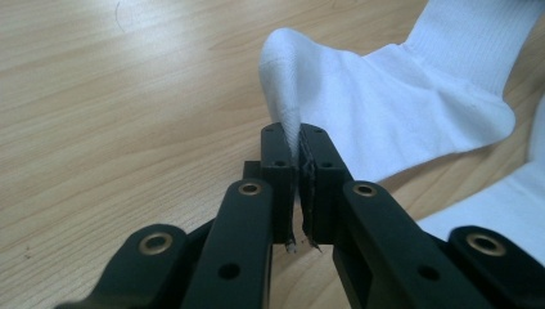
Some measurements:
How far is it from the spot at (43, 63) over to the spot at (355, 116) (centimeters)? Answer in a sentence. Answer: Taking depth into account, the spot at (43, 63) and the spot at (355, 116) are 20.7 centimetres apart.
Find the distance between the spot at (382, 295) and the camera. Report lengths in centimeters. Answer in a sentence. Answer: The spot at (382, 295) sits 5.6 centimetres from the camera.
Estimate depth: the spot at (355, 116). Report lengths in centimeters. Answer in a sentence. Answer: Measured from the camera, the spot at (355, 116) is 16.6 centimetres away.
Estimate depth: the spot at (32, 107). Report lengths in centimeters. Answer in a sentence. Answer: The z-distance from the camera to the spot at (32, 107) is 16.6 centimetres.
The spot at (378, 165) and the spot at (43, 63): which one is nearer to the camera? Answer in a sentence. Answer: Of the spot at (43, 63) and the spot at (378, 165), the one nearer the lens is the spot at (378, 165).
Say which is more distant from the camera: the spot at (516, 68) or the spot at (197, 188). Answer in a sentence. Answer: Given the spot at (516, 68) and the spot at (197, 188), the farther one from the lens is the spot at (516, 68).
